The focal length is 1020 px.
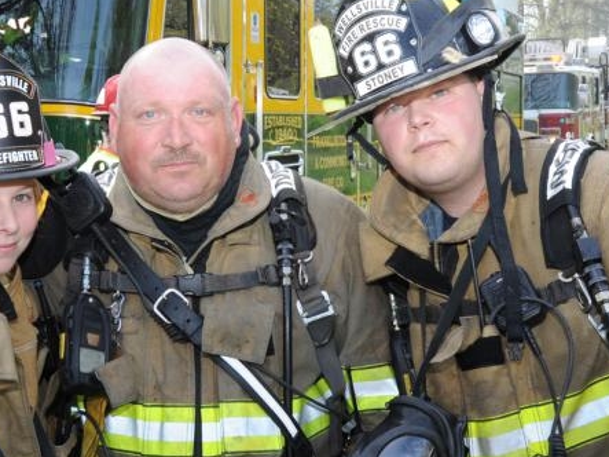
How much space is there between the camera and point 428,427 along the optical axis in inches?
85.1

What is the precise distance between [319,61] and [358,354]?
73cm

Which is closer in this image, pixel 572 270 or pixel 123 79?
pixel 572 270

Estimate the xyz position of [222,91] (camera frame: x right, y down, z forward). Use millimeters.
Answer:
(-215, -356, 2663)

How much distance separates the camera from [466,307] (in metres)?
2.28

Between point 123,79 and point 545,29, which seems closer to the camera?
point 123,79

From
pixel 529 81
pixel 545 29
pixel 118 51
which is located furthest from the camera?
pixel 545 29

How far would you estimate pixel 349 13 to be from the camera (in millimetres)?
2379

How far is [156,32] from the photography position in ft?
19.0

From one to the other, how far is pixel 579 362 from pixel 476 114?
23.5 inches

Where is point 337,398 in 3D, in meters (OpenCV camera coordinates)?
(0.08, 0.42, 2.51)

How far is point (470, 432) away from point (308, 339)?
0.47 meters

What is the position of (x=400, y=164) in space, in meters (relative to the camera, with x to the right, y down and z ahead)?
(0.22, -0.14, 2.31)

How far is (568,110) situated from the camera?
18.4m

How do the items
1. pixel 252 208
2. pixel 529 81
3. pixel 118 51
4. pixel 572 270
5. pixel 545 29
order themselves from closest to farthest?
pixel 572 270, pixel 252 208, pixel 118 51, pixel 529 81, pixel 545 29

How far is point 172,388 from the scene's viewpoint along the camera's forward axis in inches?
95.5

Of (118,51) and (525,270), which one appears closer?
(525,270)

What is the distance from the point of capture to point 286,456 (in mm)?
2440

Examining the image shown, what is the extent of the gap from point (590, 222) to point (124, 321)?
111cm

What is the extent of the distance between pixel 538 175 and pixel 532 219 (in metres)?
0.11

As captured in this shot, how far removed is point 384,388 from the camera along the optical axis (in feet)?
8.19

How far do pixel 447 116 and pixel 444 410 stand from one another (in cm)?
65

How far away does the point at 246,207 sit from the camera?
2.58m
